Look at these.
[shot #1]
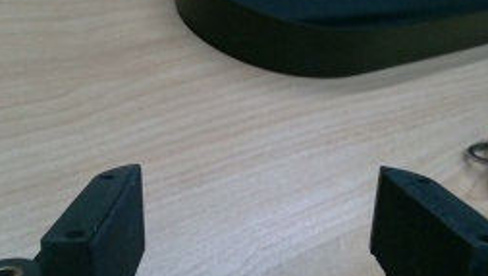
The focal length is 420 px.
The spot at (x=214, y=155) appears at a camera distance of 7.2 in.
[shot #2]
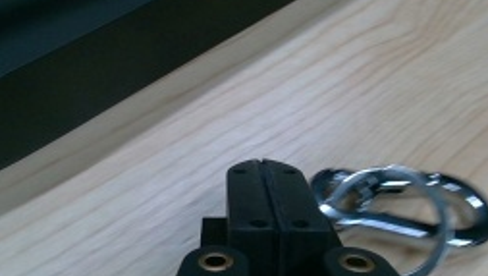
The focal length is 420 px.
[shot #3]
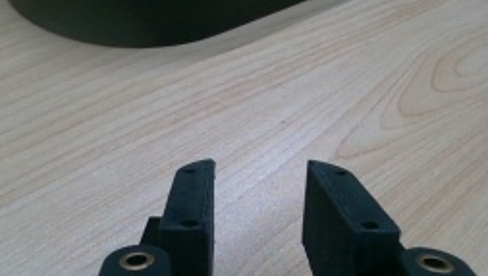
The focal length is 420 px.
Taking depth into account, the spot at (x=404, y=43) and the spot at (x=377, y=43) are 0.6 in apart.
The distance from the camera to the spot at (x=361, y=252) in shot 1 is 6.4 in.
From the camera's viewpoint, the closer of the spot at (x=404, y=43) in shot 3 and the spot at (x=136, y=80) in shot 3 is the spot at (x=136, y=80) in shot 3.
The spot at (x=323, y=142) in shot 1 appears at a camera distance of 8.0 in.
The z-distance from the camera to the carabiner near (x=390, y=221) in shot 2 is 4.3 in.
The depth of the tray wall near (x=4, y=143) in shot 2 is 4.4 in.
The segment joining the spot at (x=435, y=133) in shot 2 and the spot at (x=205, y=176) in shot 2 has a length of 2.8 in.
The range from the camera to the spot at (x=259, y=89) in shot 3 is 7.7 in.
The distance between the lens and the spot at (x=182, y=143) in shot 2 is 4.9 in.
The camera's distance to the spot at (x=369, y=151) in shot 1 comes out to 8.1 in.
